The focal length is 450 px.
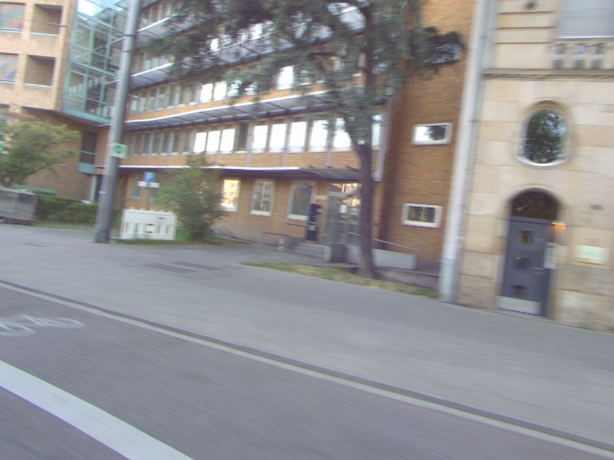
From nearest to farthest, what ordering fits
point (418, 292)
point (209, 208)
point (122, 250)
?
point (418, 292) < point (122, 250) < point (209, 208)

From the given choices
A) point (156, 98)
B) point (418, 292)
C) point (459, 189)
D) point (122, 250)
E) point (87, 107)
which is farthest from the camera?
point (87, 107)

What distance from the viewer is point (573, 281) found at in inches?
368

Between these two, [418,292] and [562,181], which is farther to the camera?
[418,292]

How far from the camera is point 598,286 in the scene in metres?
9.13

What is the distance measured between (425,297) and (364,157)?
4.54 m

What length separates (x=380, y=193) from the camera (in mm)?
17842

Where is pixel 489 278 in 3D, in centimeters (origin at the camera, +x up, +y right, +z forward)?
(-110, 428, 1013)

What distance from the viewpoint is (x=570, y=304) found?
9329 millimetres

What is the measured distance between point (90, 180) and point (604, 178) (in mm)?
40524

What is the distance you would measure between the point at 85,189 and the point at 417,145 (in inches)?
1291

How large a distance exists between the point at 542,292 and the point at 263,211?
15533mm

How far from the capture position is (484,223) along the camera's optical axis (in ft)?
33.7

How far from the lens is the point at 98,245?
14.0m

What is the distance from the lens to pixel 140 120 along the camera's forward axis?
3491cm

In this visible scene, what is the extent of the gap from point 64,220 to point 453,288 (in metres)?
18.4

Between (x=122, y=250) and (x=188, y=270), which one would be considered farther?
(x=122, y=250)

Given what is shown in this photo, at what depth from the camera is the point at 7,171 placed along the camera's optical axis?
2000 centimetres

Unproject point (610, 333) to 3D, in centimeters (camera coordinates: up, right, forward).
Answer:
(-214, 652, 905)

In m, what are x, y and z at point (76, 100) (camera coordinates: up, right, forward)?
(10.14, -18.57, 38.76)

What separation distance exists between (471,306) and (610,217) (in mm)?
3559

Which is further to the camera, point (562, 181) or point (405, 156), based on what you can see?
point (405, 156)

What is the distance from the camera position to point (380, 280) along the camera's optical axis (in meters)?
13.3
